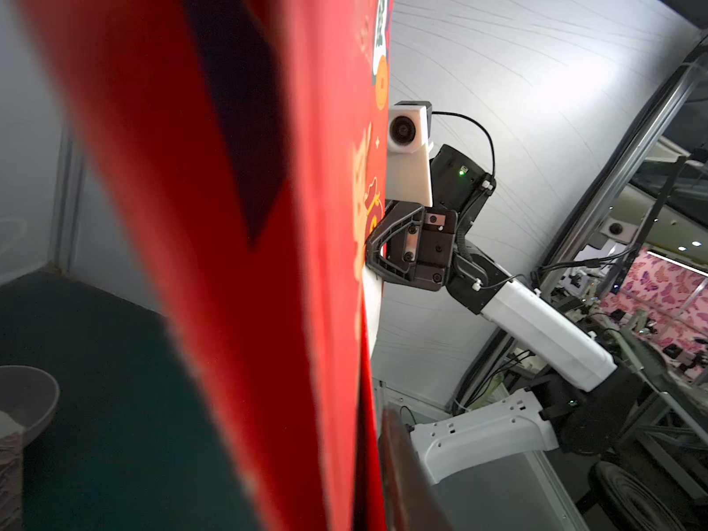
What distance is the surface at x=70, y=219 from the camera at? Answer in a sentence.
The distance from the camera to the surface at x=70, y=219 comes out to 0.644 m.

Which is closer: the surface at x=568, y=158, the surface at x=77, y=509? Use a full sentence.
In the comparison between the surface at x=568, y=158 and the surface at x=77, y=509, the closer to the camera is the surface at x=77, y=509.

What's the depth of the surface at x=578, y=130 in this frame? Use a full sentence.
Along the camera's viewing axis, the surface at x=578, y=130 is 0.581 m out.

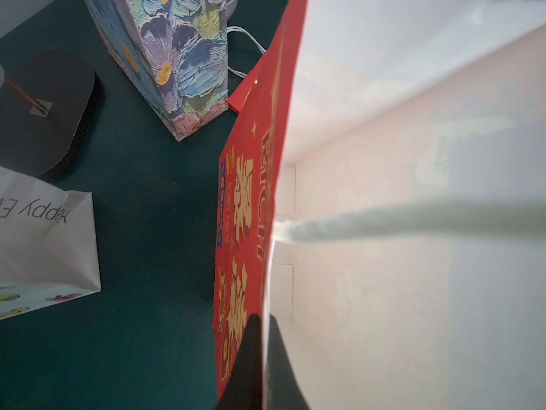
What distance is the surface at x=92, y=154 from the camera at? Answer in a sentence.
The distance from the camera to the surface at x=92, y=154 comes out to 0.353 m.

Which is closer: the surface at x=154, y=109, the surface at x=57, y=287? Use a full sentence.
In the comparison between the surface at x=154, y=109 and the surface at x=57, y=287, the closer to the camera is the surface at x=57, y=287.

What's the depth of the surface at x=66, y=361 in this frame? Use a full sentence.
Along the camera's viewing axis, the surface at x=66, y=361 is 0.292 m out.

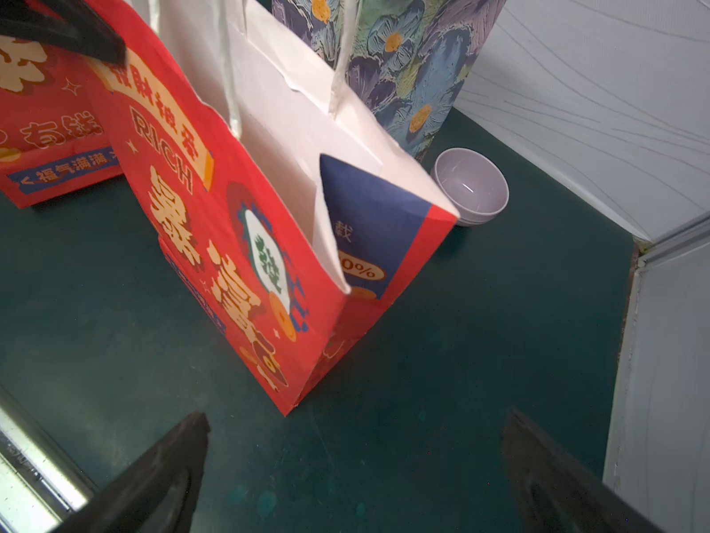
What distance is the surface at x=707, y=238 from the camera at? Answer in a sentence.
The distance from the camera to the surface at x=707, y=238 comes out to 0.501 m.

Which is closer: the surface at x=100, y=275, the surface at x=586, y=498? Use a full sentence.
In the comparison between the surface at x=100, y=275 and the surface at x=586, y=498, the closer to the camera is the surface at x=586, y=498.

What's the depth of the surface at x=296, y=388 in this frame? Use a full sentence.
Along the camera's viewing axis, the surface at x=296, y=388 is 0.224 m out.

